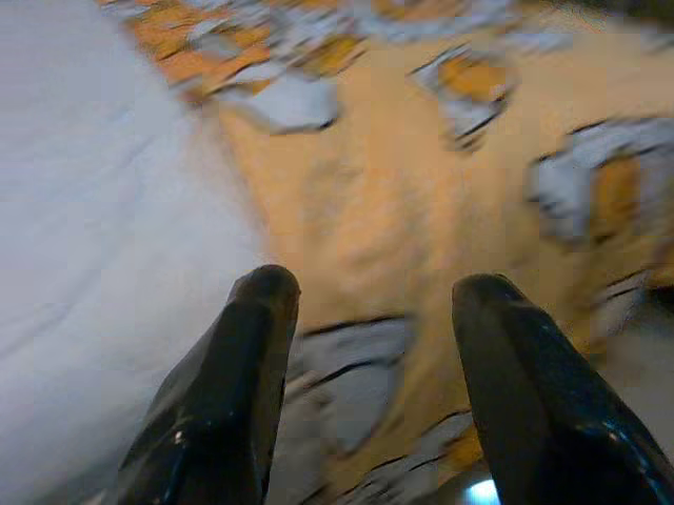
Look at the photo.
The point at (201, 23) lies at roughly 69.5 cm from the camera.
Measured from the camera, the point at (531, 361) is 6.7 cm away.
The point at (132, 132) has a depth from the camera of 43.9 cm.
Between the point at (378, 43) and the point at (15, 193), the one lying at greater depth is the point at (378, 43).
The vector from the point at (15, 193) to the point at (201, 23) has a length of 47.0 cm.
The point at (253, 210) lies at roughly 34.7 cm from the camera.
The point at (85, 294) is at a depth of 27.8 cm.
